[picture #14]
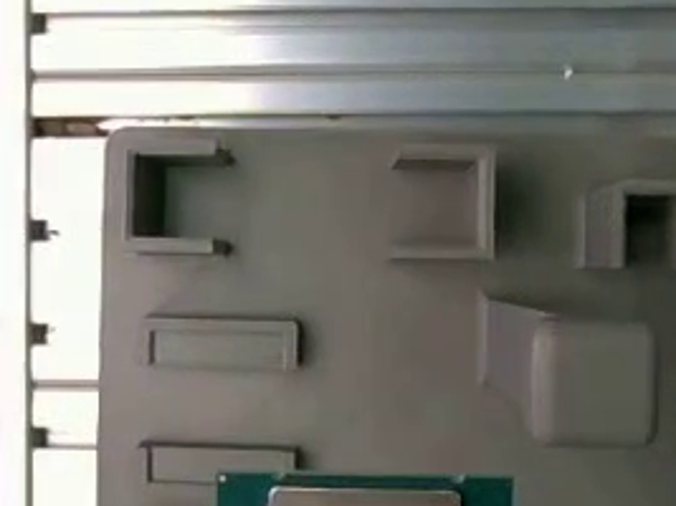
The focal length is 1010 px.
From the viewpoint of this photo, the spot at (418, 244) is 14.7 in away.
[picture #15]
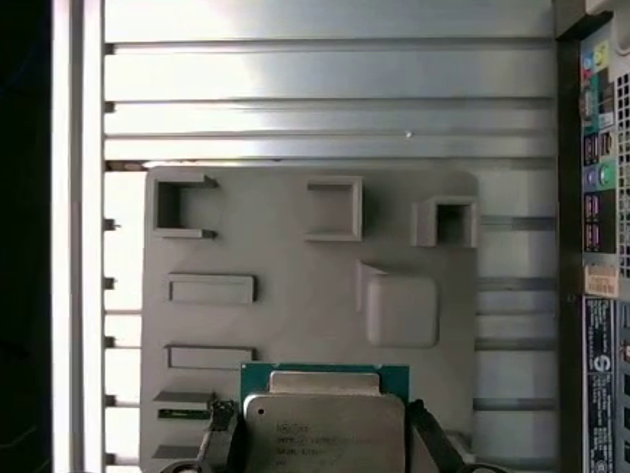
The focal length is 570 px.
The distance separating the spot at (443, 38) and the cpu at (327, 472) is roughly 12.3 in.
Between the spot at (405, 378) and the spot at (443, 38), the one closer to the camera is the spot at (405, 378).
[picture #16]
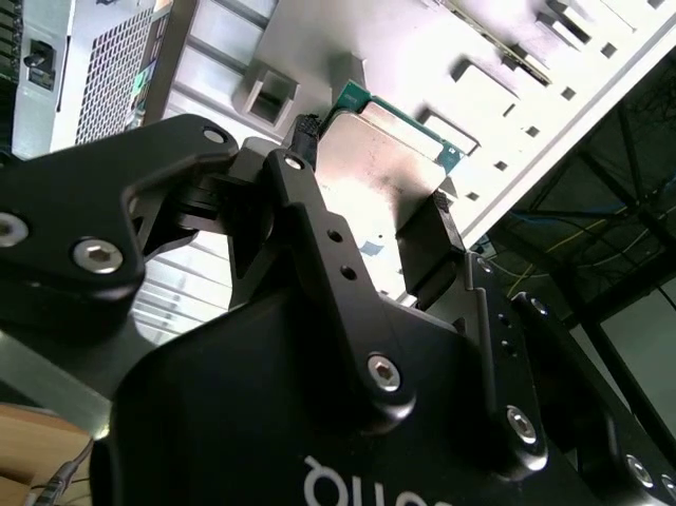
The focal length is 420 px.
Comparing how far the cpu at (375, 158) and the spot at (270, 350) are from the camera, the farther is the cpu at (375, 158).
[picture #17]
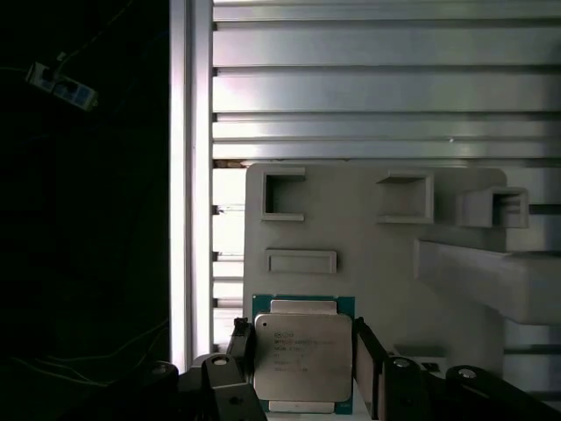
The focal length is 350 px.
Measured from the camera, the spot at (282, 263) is 11.1 in away.
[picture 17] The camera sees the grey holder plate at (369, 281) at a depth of 11.3 in.
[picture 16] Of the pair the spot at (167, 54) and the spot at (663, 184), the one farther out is the spot at (663, 184).
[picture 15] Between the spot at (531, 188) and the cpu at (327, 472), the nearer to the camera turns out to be the cpu at (327, 472).
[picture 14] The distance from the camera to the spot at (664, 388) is 14.7 in.
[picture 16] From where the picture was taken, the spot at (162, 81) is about 12.8 in away.
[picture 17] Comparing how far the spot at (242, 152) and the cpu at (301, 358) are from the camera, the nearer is the cpu at (301, 358).
